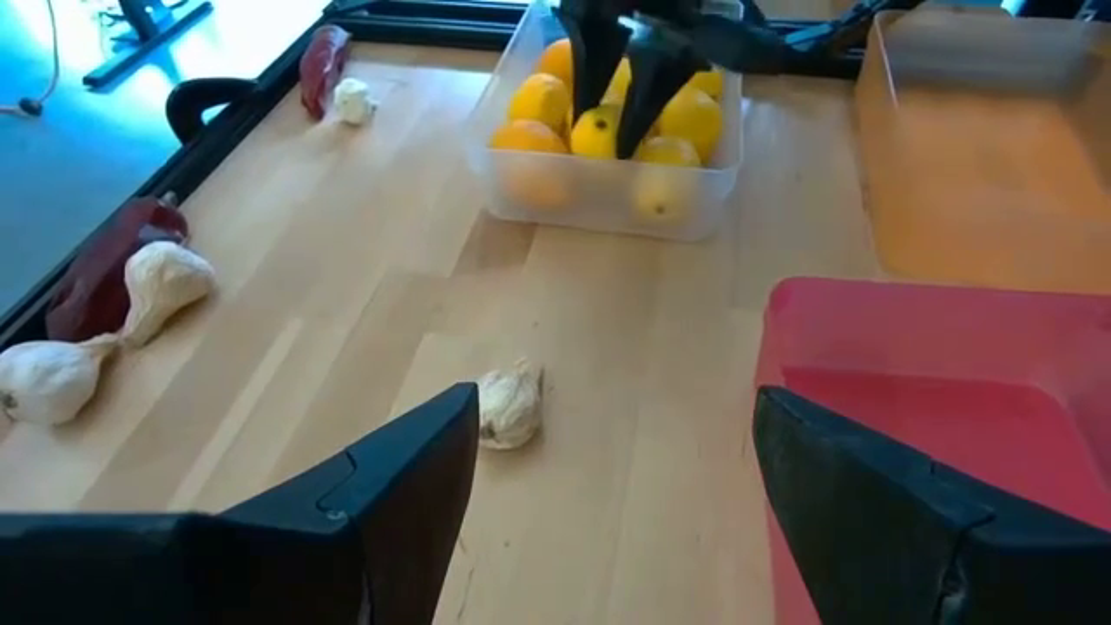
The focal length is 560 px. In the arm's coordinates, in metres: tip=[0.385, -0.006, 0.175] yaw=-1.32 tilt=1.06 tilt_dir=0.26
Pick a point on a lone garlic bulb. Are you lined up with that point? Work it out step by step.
Lone garlic bulb: pixel (507, 403)
Where the gripper would land if lowered vertically: below the picture
Offset right in the picture ≈ -0.041 m
Offset up in the picture ≈ 0.095 m
Picture right, in the arm's axes = (cos(yaw), sin(yaw)) = (cos(-1.32), sin(-1.32)) = (0.248, -0.969)
Picture up, in the arm's axes = (-sin(yaw), cos(yaw)) = (0.969, 0.248)
Move = offset right × picture right + offset up × picture up = -0.041 × (0.248, -0.969) + 0.095 × (0.969, 0.248) = (0.082, 0.063) m
Target = tip + move = (0.385, -0.006) + (0.082, 0.063) = (0.467, 0.057) m
Distance to move = √(0.082² + 0.063²) = 0.103 m
Lined up (within 0.02 m)? 0.103 ≥ 0.02, so no
